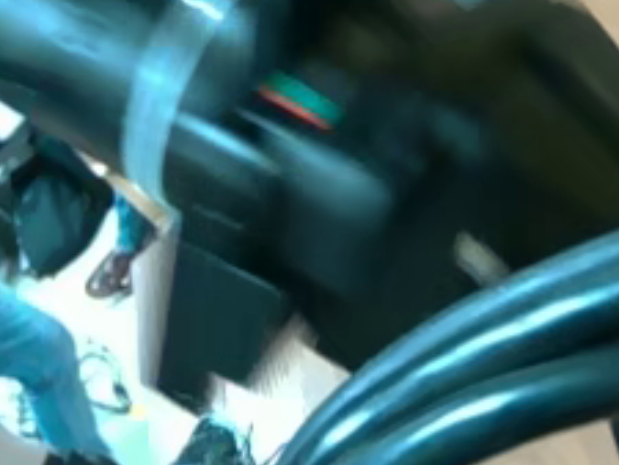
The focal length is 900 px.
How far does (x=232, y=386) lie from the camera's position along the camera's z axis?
14.1cm

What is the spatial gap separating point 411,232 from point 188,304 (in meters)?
0.034

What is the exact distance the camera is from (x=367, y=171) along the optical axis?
0.116 m

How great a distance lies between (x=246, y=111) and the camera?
0.121 m

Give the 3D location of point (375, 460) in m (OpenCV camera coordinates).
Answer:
(0.005, 0.019, 0.076)

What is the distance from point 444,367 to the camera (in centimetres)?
7.8

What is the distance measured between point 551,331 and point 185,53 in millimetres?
82

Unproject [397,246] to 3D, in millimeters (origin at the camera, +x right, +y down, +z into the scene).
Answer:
(13, 2, 129)

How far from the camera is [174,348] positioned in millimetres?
138

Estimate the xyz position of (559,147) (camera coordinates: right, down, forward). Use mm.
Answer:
(36, -12, 129)

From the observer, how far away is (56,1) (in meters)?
0.151

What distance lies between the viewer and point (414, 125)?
0.119 metres

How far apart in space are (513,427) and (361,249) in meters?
0.052

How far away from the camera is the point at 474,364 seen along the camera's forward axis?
0.077 meters

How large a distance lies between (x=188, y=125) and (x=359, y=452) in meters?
0.071

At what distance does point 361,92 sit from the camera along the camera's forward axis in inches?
4.73

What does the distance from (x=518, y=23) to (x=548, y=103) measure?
15 millimetres
